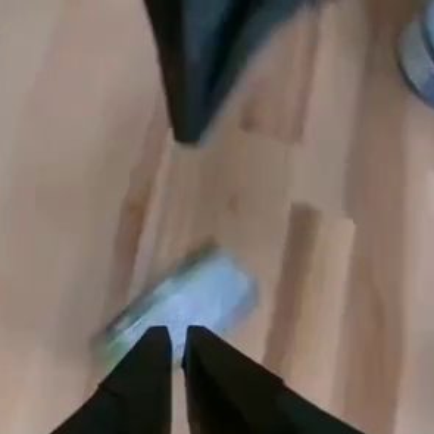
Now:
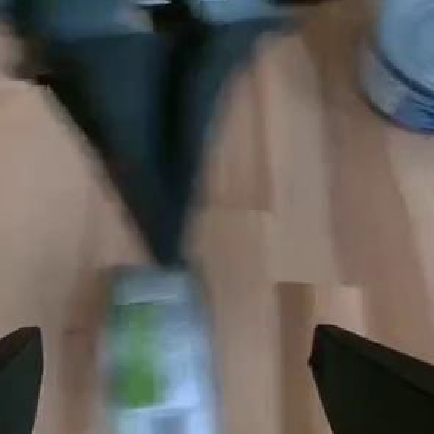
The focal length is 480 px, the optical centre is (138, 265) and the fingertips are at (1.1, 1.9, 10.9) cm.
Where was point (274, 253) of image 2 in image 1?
[295, 179]
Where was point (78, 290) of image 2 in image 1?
[141, 175]
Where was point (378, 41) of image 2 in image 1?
[427, 22]
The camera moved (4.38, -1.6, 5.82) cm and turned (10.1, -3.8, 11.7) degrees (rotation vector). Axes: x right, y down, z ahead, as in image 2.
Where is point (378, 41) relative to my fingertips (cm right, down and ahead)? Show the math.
Same point in image 1: (427, 22)
Lens distortion: small
Corrected for the turn = (427, 22) rotated by (-10.1, 3.8, -11.7) degrees = (401, 60)
Disparity in x = 401 - 378 = 23 px
Pixels from centre = 401 - 138 = 263 px
Depth = (focal length · move right - pixels from centre · move ahead) / disparity = (480 · 4.38 - 263 · 5.82) / 23 = (2102.4 - 1530.66) / 23 = 571.74 / 23 = 24.9 cm
Right of the camera ≈ 12.7 cm
Down from the camera ≈ -11.7 cm
Offset = (right, down, depth) - fingertips = (12.7, -11.7, 24.9) - (1.1, 1.9, 10.9) = (11.6, -13.6, 14.0) cm
Between the fingers? no
